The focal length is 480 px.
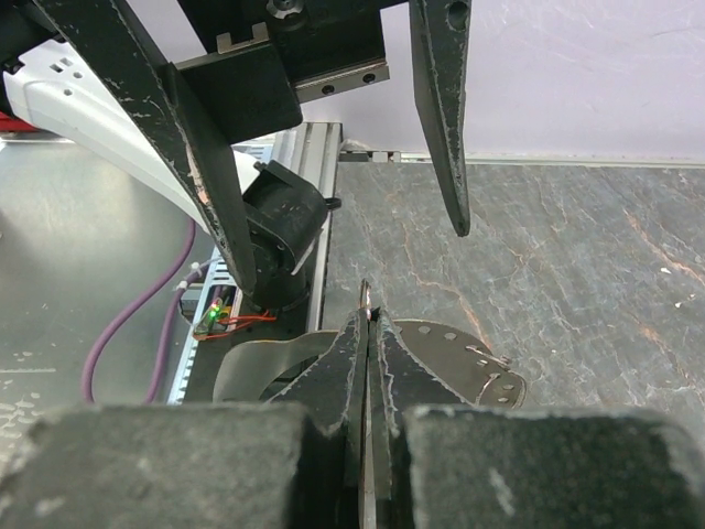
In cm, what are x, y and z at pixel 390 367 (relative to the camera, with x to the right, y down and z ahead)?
(0.8, 2.1, 9.5)

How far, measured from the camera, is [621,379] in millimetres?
434

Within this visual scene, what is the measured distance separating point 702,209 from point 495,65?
32.1 cm

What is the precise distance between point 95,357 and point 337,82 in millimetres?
382

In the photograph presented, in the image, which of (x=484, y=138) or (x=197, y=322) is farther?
(x=484, y=138)

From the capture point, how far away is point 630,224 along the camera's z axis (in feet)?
1.843

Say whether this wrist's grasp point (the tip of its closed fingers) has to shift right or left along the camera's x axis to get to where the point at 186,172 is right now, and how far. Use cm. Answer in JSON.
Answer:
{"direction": "left", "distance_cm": 6.5}

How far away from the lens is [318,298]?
502mm

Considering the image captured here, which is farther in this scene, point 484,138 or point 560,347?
point 484,138

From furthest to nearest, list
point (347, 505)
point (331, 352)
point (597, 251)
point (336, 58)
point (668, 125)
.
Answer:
1. point (668, 125)
2. point (597, 251)
3. point (336, 58)
4. point (331, 352)
5. point (347, 505)

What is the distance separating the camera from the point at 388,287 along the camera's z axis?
511 millimetres

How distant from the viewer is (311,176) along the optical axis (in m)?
0.627

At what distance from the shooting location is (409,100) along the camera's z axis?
0.667 m

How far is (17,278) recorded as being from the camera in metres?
0.526

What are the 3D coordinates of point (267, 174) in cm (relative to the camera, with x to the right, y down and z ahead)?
(-7.1, -7.5, 40.3)

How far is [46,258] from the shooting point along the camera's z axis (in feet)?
1.785

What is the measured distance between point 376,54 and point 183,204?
0.256m

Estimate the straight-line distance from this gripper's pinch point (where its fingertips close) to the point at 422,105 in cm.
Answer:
9.1

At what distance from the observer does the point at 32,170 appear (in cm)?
64.4

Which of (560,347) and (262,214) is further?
(560,347)

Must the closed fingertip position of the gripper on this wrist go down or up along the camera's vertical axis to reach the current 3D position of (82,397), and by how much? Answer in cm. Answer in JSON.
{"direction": "down", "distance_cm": 10.2}

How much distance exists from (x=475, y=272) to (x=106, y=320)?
38.8 centimetres

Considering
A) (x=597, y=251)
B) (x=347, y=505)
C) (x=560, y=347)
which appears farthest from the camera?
(x=597, y=251)

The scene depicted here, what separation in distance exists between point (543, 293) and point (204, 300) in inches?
14.12

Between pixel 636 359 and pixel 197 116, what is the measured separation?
45.0cm

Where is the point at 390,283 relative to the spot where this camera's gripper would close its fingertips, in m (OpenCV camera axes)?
(0.036, 0.004, 0.364)

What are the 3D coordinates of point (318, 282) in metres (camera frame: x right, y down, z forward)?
(-0.035, 0.020, 0.514)
